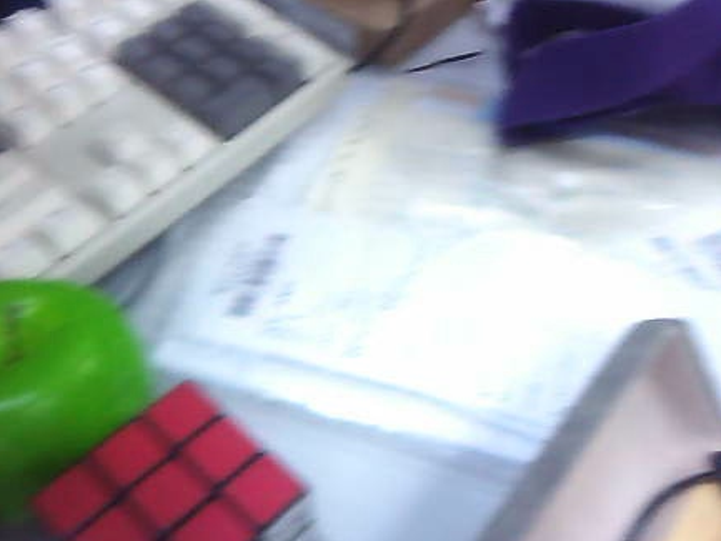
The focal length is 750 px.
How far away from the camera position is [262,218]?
0.353 m

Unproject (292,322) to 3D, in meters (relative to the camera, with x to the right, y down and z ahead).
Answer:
(-0.028, 0.022, 0.314)

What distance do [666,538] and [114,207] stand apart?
24.5 cm

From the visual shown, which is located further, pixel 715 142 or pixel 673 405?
pixel 715 142

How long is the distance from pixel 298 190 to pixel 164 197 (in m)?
0.064

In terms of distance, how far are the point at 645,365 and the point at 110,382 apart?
0.170 meters

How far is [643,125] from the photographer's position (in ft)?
1.268

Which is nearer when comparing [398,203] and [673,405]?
[673,405]

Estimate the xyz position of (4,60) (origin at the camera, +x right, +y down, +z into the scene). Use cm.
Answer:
(-16.4, -9.6, 36.2)

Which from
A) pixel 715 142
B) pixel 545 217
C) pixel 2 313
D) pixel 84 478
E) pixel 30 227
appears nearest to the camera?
pixel 84 478

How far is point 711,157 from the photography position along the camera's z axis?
369 millimetres

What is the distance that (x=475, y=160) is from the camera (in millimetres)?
371

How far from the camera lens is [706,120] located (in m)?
0.393

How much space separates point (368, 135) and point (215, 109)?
0.253ft

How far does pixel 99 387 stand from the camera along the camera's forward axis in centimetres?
23.9

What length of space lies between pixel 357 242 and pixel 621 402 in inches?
5.88

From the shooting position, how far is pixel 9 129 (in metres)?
0.340

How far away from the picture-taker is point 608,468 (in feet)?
0.888

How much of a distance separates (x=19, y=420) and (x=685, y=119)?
13.32 inches

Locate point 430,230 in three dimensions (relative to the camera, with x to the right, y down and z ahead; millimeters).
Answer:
(32, -18, 342)

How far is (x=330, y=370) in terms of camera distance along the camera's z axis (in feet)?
0.982

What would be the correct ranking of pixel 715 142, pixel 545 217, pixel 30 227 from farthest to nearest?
pixel 715 142
pixel 545 217
pixel 30 227
